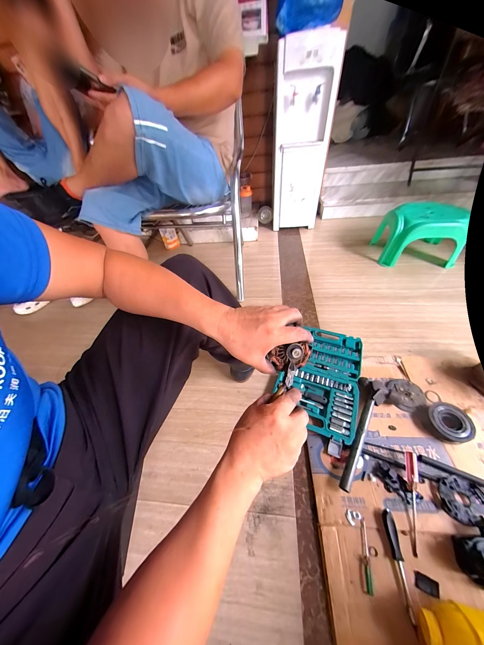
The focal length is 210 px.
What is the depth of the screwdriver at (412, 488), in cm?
49.7
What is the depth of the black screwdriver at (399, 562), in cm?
43.2
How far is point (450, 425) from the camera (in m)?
0.575
